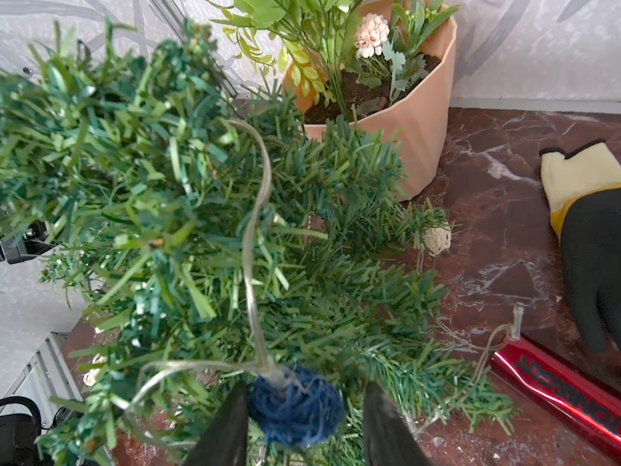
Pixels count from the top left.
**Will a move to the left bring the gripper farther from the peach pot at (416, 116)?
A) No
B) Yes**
B

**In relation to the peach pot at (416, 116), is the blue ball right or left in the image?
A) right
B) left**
B

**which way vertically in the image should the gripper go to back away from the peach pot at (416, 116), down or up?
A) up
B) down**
B

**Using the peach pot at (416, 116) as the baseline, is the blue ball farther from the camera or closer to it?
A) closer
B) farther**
A

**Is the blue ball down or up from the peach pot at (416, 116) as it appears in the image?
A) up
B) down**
B

